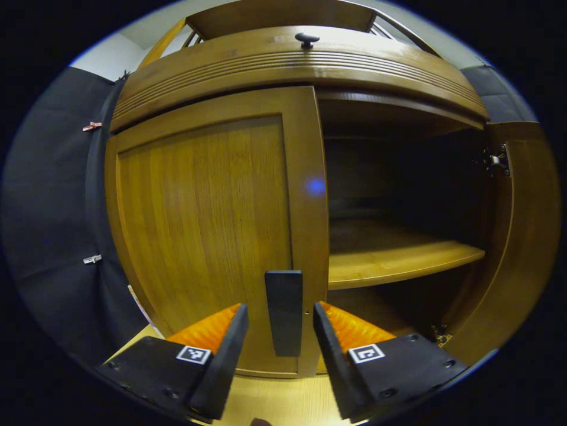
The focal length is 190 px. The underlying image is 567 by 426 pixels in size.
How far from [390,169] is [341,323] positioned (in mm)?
547

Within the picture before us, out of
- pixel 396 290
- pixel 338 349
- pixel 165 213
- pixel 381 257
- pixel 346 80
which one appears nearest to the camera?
pixel 338 349

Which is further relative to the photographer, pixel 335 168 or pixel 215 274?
pixel 335 168

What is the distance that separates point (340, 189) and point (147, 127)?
1.580 feet

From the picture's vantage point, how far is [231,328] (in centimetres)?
9.7

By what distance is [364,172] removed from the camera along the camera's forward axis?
1.658 feet

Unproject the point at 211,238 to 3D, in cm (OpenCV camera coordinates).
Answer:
(-7.2, 2.9, 17.9)

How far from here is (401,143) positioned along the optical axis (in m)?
0.427

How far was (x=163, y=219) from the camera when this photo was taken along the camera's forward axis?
0.178 meters

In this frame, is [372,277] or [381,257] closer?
[372,277]

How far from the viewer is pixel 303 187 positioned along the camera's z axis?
0.164 m

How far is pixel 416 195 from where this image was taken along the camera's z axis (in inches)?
15.67

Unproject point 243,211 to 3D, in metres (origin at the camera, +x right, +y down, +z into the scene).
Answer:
(-0.038, -0.002, 0.173)

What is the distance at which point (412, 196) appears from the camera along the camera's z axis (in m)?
0.415

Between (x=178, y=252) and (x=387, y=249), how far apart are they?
29.7 cm

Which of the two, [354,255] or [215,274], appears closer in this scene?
[215,274]

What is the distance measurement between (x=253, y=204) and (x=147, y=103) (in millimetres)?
203

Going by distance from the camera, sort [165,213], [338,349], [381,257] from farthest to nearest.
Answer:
[381,257], [165,213], [338,349]

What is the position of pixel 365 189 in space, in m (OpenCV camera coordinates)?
(0.242, -0.080, 0.514)

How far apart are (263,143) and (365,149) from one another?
443 millimetres

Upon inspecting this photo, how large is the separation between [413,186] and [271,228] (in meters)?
0.432

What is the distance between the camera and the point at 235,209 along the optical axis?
173 millimetres

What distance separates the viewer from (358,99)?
152 mm
